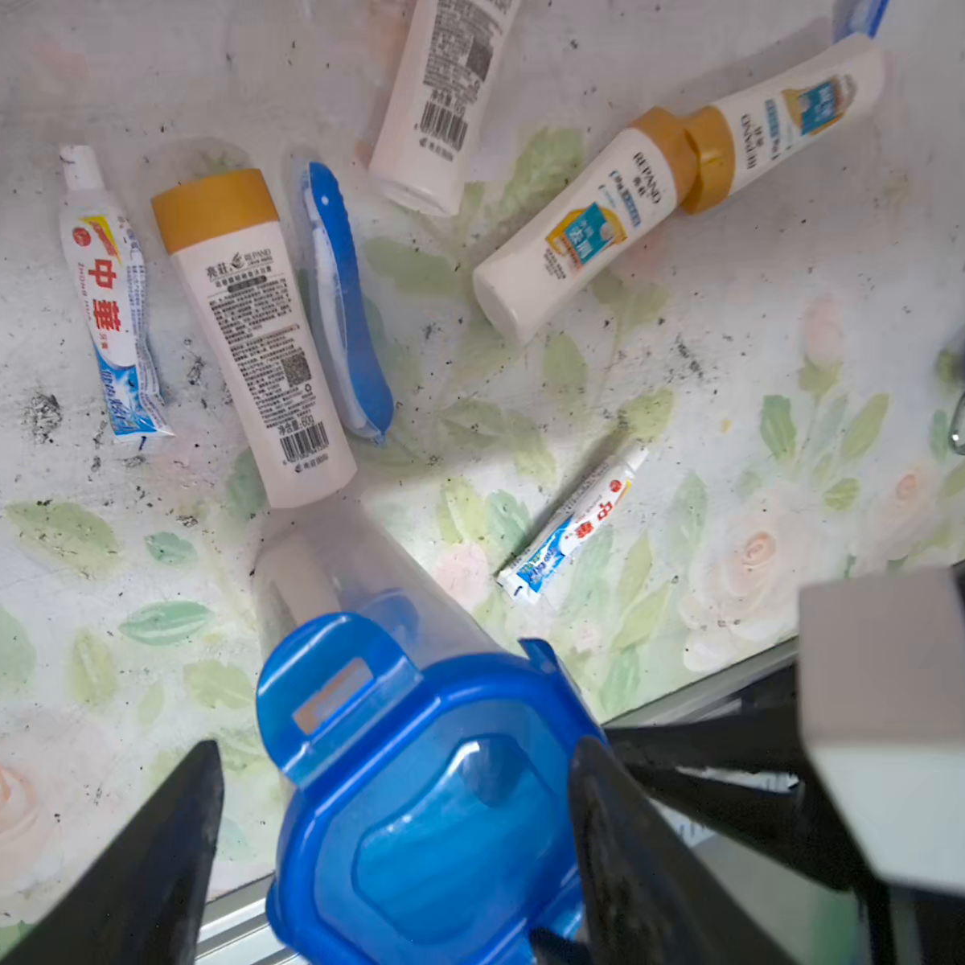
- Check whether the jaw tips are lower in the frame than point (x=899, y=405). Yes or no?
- Yes.
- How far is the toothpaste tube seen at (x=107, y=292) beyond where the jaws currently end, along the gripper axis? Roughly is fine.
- In the pointing direction, the distance still to close between the jaws and the toothpaste tube seen at (x=107, y=292) is 0.14 m.
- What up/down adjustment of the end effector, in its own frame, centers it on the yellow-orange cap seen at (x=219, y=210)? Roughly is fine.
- The gripper's vertical error to the yellow-orange cap seen at (x=219, y=210), expressed in its own frame, is 0.08 m up.
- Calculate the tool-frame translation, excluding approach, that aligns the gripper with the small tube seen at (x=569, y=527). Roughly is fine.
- Aligning the claw with the small tube seen at (x=569, y=527) in the gripper's own frame takes 0.09 m right and 0.07 m down.
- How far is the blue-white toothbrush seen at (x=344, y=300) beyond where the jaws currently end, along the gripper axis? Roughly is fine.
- In the pointing direction, the distance still to close between the jaws and the blue-white toothbrush seen at (x=344, y=300) is 0.16 m.
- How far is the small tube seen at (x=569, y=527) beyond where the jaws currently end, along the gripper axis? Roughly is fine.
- In the pointing direction, the distance still to close between the jaws and the small tube seen at (x=569, y=527) is 0.18 m.
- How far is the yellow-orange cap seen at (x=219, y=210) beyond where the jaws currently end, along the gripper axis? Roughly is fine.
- In the pointing direction, the distance still to close between the jaws and the yellow-orange cap seen at (x=219, y=210) is 0.15 m.
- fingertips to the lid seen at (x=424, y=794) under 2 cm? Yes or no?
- No.
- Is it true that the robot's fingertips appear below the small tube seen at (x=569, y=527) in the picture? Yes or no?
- Yes.
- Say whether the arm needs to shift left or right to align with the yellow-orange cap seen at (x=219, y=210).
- In this image, the yellow-orange cap seen at (x=219, y=210) sits on the gripper's left.
